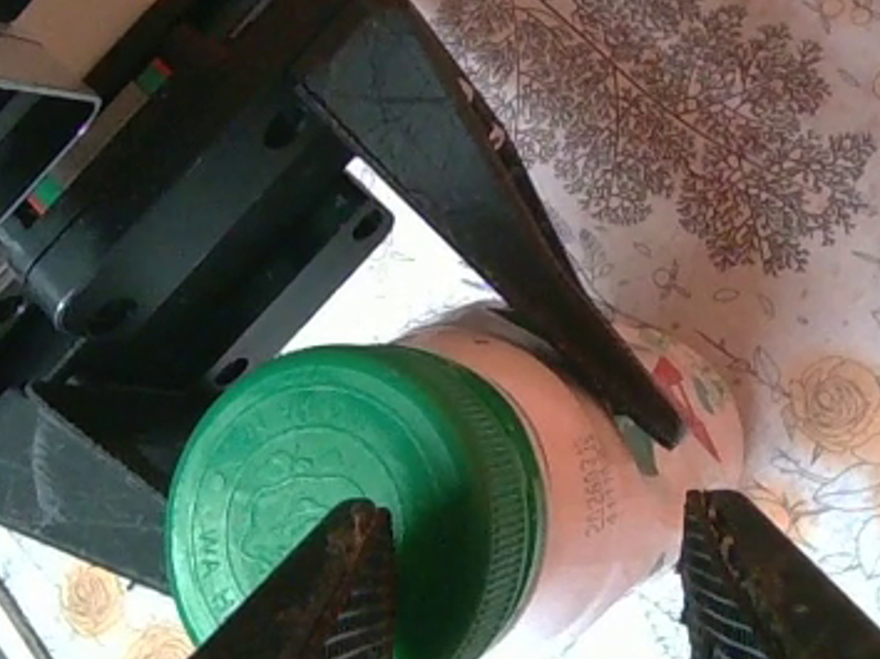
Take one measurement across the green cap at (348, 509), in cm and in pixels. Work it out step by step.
True span ~ 4.1 cm
Edge pixels: (186, 452), (533, 575)
Span in pixels = sqrt((533 - 186)**2 + (575 - 452)**2) = 368 px
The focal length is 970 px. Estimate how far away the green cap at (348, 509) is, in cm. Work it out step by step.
Distance = focal length * true span / span in pixels = 970 * 4.1 / 368 = 10.8 cm
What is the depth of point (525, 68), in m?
0.322
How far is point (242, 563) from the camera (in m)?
0.103
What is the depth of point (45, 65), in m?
0.107
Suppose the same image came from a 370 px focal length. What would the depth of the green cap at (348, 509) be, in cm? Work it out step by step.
Distance = focal length * true span / span in pixels = 370 * 4.1 / 368 = 4.1 cm
